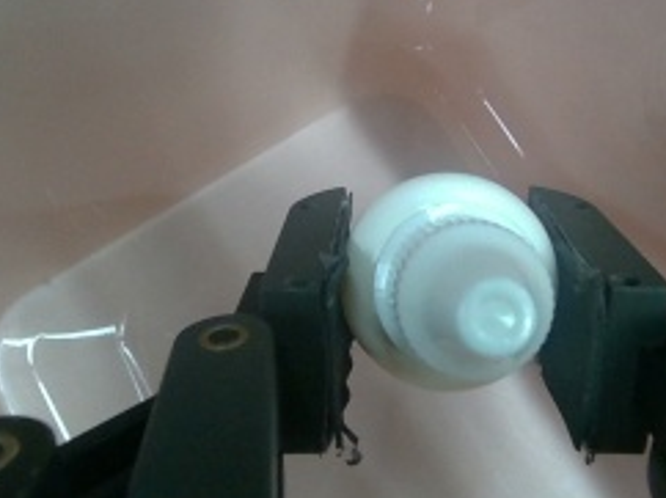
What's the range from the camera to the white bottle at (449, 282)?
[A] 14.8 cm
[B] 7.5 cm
B

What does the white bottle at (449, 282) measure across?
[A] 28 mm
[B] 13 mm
A

